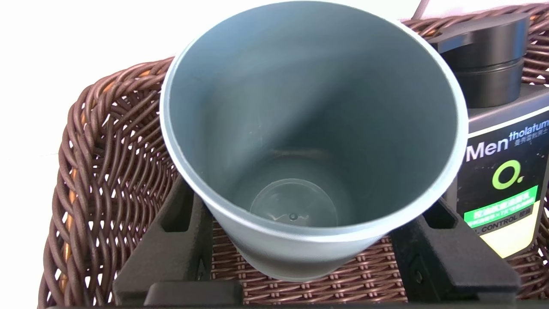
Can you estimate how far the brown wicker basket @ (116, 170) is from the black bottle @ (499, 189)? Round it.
~8in
